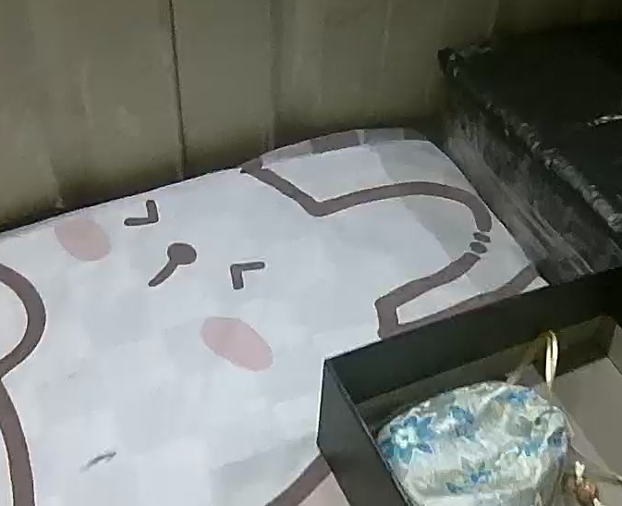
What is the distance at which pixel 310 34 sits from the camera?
0.47m

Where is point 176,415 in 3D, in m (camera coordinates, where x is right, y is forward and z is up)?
(-0.072, 0.355, -0.085)

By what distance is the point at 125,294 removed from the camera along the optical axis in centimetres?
41.6

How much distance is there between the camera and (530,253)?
0.46m

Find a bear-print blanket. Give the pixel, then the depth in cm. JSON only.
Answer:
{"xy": [136, 314], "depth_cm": 40.5}

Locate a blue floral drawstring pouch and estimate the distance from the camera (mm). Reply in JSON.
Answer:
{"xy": [473, 462], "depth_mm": 309}

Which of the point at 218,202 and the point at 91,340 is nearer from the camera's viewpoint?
the point at 91,340

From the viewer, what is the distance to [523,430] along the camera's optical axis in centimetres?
31.8

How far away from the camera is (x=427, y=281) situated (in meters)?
0.44

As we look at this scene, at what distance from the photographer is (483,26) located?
52.4 centimetres

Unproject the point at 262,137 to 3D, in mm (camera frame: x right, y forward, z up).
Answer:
(-36, 513, 87)

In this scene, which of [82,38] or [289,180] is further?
[289,180]

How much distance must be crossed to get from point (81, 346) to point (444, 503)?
22.4cm

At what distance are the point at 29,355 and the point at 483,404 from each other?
25.7cm

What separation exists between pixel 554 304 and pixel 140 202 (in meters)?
0.28

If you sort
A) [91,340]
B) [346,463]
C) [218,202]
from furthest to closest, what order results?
1. [218,202]
2. [91,340]
3. [346,463]

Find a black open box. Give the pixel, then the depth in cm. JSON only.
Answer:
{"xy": [348, 412], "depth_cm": 28.9}

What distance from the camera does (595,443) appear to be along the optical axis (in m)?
0.35

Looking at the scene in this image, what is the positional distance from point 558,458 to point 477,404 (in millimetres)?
49

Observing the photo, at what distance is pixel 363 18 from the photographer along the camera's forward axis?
0.47m
